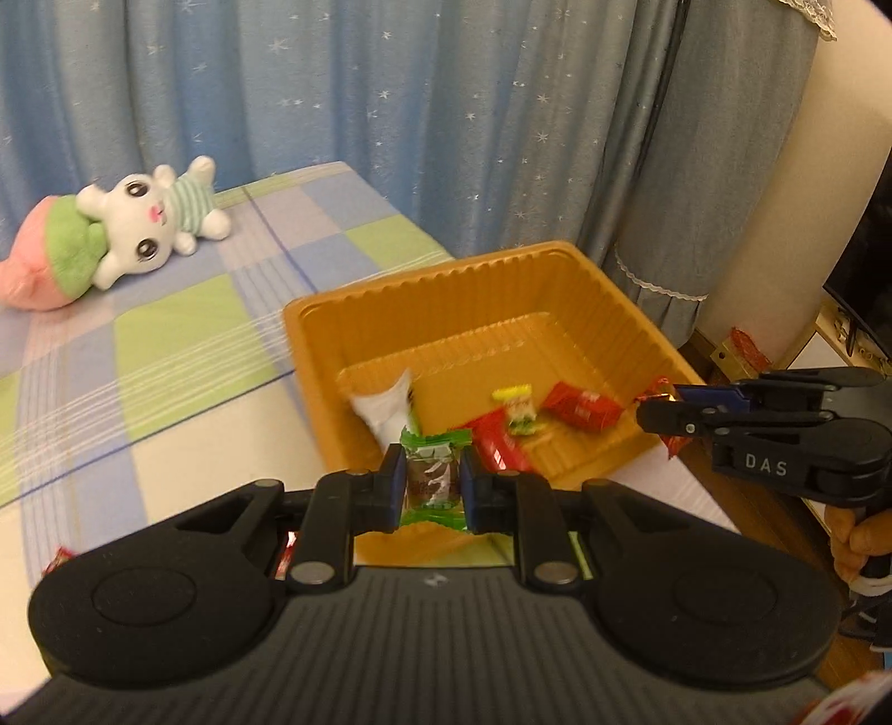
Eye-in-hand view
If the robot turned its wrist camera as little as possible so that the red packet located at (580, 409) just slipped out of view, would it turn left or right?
Left.

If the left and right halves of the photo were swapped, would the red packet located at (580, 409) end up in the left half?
Yes.

